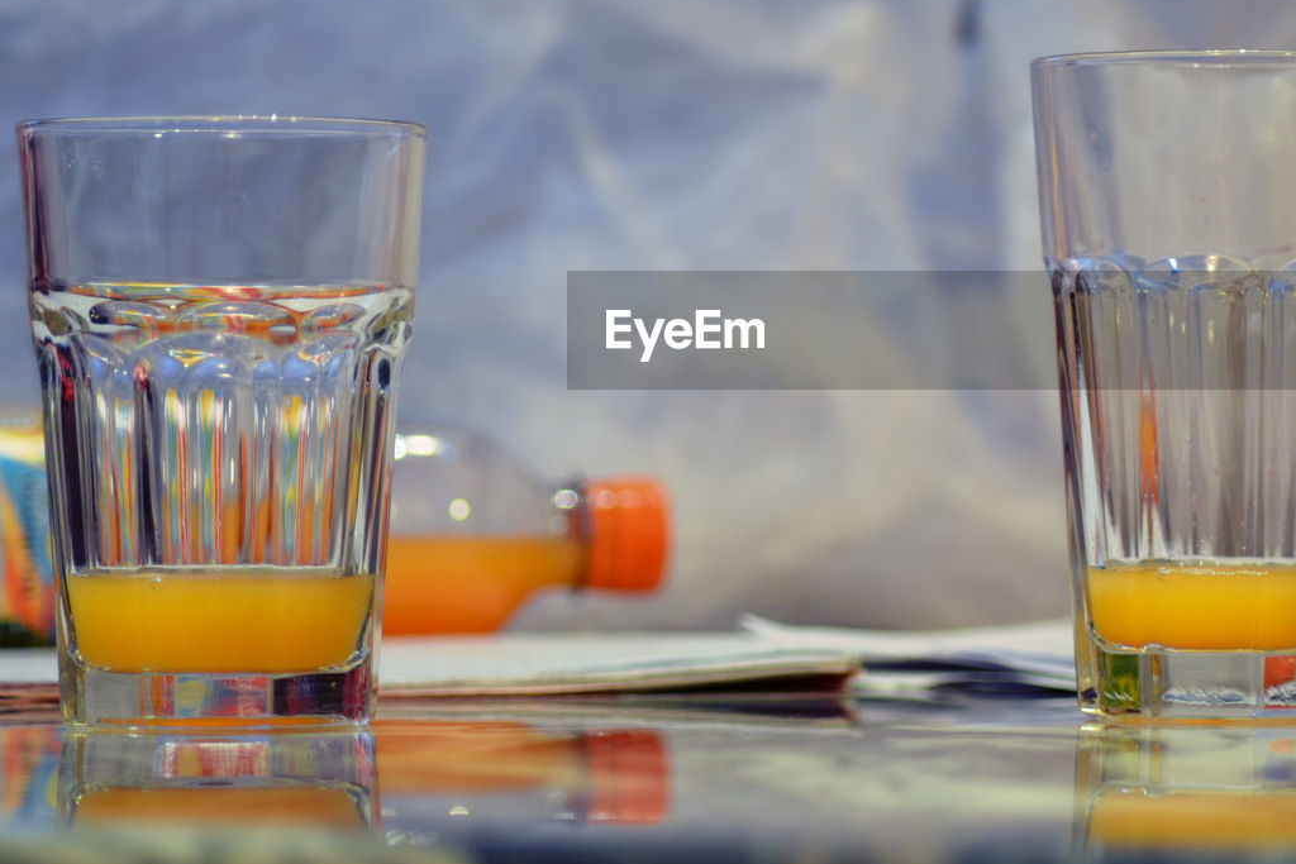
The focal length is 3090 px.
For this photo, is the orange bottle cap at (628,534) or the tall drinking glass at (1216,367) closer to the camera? The tall drinking glass sits closer.
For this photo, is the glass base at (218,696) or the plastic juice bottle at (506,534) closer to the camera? The glass base sits closer.
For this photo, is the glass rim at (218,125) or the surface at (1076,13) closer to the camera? The glass rim at (218,125) sits closer.
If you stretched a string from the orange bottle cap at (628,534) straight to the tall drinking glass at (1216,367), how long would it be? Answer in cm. ~32.2 cm
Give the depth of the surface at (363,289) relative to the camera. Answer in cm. About 62.2 cm from the camera.
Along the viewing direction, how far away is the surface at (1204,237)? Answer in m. About 0.622 m from the camera.
